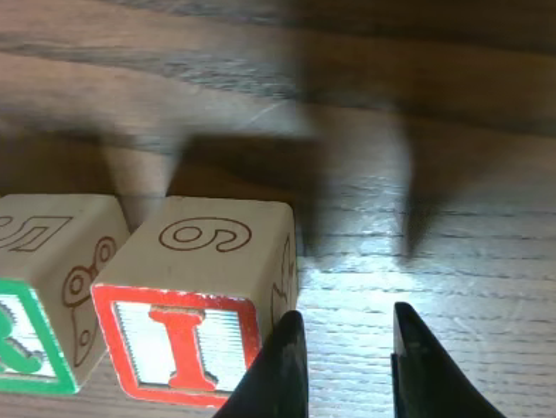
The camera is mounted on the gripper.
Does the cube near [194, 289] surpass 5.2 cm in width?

No.

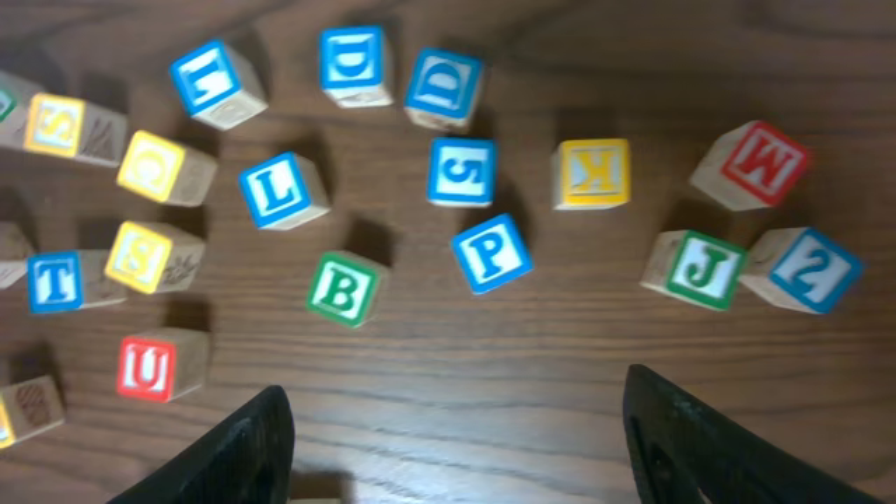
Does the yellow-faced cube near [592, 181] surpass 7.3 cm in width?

No.

